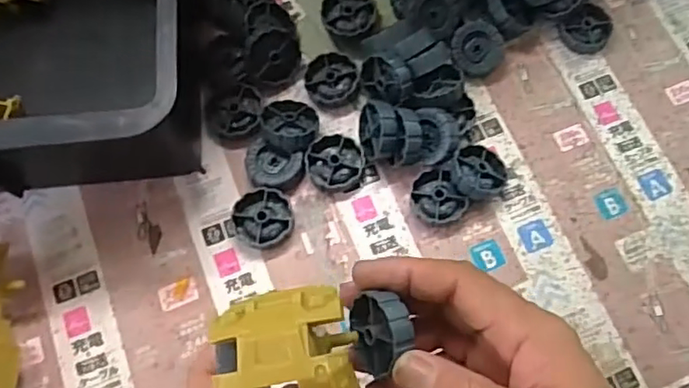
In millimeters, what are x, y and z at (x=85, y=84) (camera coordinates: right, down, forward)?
(-189, -81, 469)

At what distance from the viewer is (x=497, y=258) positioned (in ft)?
1.246

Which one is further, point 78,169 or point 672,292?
point 78,169

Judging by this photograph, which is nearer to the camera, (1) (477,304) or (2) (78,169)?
(1) (477,304)

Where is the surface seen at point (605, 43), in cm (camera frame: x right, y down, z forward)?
(19.7, -11.4, 42.5)

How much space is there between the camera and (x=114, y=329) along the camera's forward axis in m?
0.382

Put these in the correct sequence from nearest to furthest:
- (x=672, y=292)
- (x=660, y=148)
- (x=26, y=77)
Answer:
(x=672, y=292), (x=660, y=148), (x=26, y=77)

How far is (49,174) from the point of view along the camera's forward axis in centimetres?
41.1

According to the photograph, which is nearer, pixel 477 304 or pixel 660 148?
pixel 477 304

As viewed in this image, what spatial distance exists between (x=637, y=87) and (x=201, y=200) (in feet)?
1.061

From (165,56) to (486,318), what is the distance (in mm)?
216

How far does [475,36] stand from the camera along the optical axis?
0.419 meters

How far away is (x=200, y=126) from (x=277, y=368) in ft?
0.794

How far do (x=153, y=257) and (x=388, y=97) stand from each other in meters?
0.187

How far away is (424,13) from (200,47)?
16.5cm

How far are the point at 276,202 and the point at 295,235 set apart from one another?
25 millimetres

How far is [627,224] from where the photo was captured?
381 mm

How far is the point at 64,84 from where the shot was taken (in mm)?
458

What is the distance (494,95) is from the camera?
1.390 feet

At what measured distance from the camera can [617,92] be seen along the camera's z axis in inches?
16.39

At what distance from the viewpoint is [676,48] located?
1.394ft

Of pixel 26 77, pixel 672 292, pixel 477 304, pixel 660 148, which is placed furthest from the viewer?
pixel 26 77

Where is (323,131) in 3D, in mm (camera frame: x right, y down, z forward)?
(-13, -44, 422)
